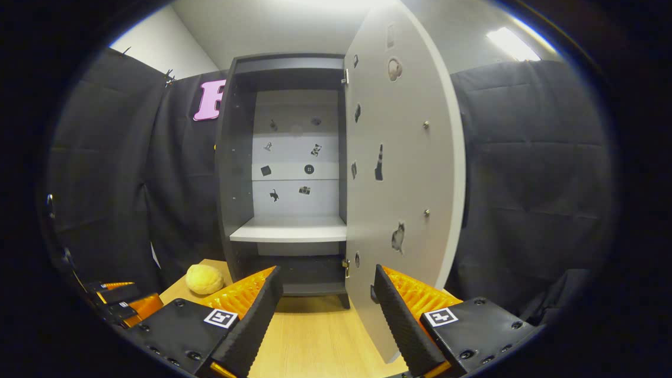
(1) Which is the more distant of the spot at (x=245, y=212) and the spot at (x=234, y=239)?
Solution: The spot at (x=245, y=212).
(2) Range to the spot at (x=240, y=117)?
Solution: 21.2 inches.
(3) the depth at the spot at (x=310, y=314)?
Solution: 19.8 inches.
(4) From the spot at (x=341, y=274), how far is the spot at (x=245, y=212)?
Solution: 16.2 inches.
